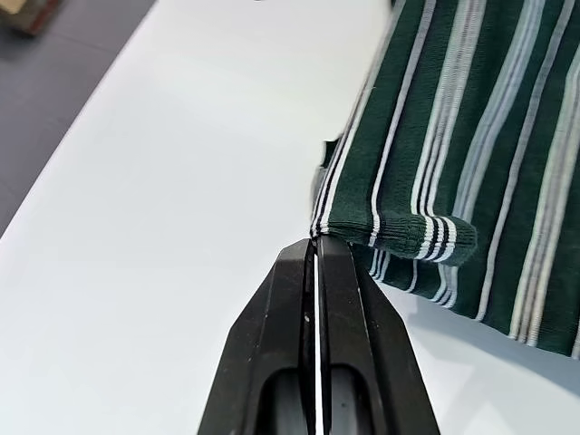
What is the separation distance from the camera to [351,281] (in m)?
0.069

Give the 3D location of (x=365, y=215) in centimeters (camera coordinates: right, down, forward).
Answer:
(2.4, -0.6, 10.0)

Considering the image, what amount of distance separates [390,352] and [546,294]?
14.0 centimetres

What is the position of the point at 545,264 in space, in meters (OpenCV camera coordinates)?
(0.130, 0.017, 0.145)

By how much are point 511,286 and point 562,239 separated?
35 millimetres

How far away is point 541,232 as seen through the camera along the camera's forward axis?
148 millimetres

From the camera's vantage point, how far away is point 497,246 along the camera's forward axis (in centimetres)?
15.1

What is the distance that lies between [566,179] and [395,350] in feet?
0.531

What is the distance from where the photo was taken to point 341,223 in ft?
0.314

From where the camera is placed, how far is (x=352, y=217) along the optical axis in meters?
0.098

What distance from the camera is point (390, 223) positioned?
0.315 feet

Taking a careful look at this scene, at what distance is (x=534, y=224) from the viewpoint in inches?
5.87

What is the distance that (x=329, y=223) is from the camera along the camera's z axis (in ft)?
0.316

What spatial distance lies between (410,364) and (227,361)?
1.48 inches

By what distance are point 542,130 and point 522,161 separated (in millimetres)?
21

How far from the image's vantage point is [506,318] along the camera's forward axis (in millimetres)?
149

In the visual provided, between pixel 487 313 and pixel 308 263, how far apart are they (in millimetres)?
130

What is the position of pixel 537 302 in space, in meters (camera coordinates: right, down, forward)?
(0.125, 0.037, 0.144)
